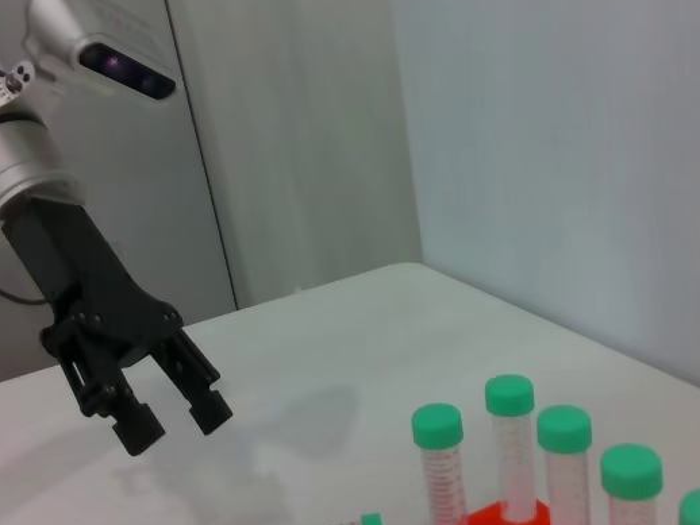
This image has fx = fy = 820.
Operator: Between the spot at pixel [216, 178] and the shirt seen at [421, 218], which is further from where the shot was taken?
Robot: No shirt in view, so I can't say.
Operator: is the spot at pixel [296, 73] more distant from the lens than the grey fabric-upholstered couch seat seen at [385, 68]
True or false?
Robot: I can't answer that: there isn't a grey fabric-upholstered couch seat in the photo.
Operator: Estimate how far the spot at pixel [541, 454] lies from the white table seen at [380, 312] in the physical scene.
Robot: Approximately 0.336 meters.
